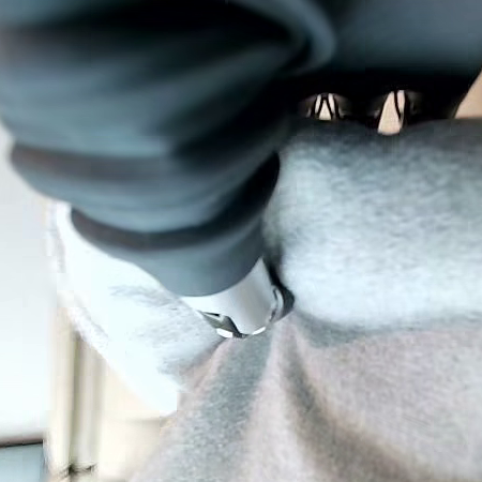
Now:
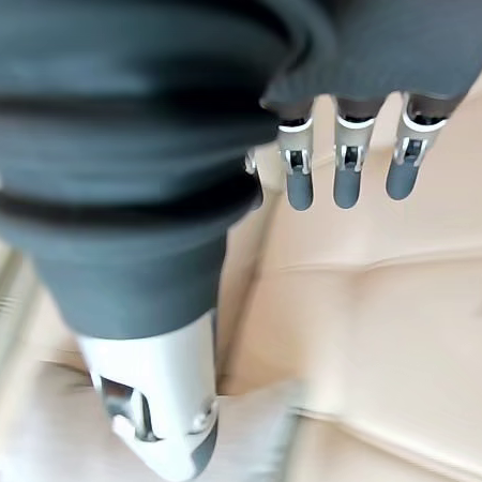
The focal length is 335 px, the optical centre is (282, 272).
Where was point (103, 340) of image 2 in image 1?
on the gripper
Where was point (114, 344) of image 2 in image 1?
on the gripper
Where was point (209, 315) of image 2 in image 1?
on the gripper
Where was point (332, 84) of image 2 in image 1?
on the gripper
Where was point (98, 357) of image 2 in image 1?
on the gripper
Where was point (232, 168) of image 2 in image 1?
on the gripper
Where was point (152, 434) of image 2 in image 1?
on the gripper
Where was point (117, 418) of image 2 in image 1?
on the gripper
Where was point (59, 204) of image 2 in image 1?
on the gripper
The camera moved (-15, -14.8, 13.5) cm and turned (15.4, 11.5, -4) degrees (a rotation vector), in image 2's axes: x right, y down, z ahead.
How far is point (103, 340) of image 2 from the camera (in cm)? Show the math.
In image 1: it moves with the camera, so can't triangulate
Depth ≈ 6.8 cm
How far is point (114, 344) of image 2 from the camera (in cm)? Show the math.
In image 1: it moves with the camera, so can't triangulate
Depth ≈ 6.8 cm
